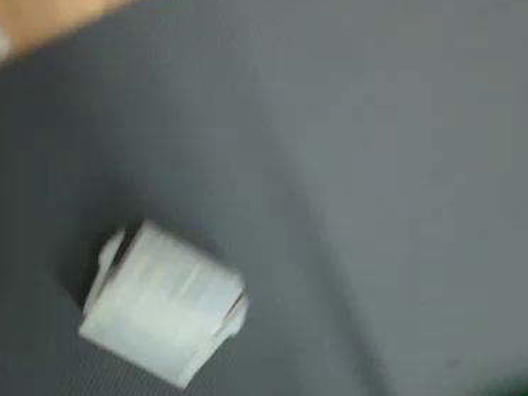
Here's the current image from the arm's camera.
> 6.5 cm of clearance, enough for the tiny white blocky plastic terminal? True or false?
true
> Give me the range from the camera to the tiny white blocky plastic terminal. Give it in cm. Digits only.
16.4
